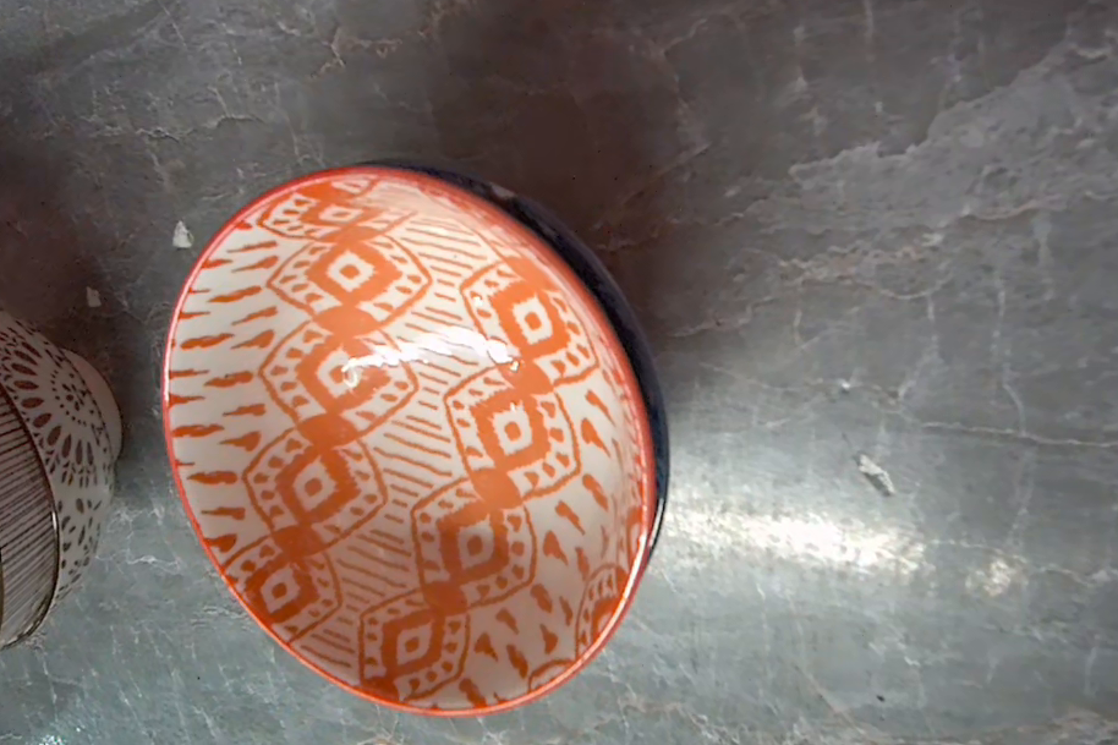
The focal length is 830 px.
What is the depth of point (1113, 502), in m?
0.197
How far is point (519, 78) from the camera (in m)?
0.218
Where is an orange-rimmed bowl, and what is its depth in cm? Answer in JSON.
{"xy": [407, 415], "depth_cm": 23.0}
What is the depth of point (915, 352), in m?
0.203
